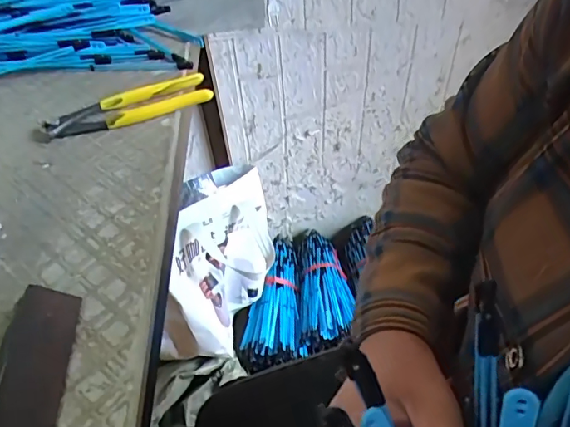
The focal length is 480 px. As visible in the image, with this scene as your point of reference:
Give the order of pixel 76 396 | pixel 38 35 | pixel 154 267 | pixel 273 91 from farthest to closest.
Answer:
pixel 273 91
pixel 38 35
pixel 154 267
pixel 76 396

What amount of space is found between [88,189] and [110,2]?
0.903ft

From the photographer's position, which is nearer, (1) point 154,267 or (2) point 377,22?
(1) point 154,267

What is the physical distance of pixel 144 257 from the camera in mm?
356

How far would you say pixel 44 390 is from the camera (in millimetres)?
284

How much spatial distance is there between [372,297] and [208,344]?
60.2 centimetres

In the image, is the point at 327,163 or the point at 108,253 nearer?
the point at 108,253

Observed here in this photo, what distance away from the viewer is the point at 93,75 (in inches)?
21.18

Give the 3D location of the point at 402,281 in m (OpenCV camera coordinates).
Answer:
(0.074, 0.042, 0.299)

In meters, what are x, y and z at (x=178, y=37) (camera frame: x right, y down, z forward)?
(-0.130, -0.214, 0.582)

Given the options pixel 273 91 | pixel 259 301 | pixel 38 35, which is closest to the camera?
pixel 38 35

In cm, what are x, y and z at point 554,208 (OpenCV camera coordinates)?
(13.0, -0.2, 23.1)

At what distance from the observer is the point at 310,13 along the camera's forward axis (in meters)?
0.757

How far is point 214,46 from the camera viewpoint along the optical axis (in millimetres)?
749

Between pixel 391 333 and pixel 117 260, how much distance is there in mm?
206

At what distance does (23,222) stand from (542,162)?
377mm

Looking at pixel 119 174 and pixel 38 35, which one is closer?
pixel 119 174

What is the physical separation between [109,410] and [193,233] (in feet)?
1.669

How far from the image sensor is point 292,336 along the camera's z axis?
925 millimetres

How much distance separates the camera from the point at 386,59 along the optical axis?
82.6 cm

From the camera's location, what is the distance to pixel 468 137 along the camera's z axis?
0.329m

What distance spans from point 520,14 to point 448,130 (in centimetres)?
58.7

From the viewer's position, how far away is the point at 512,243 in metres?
0.249
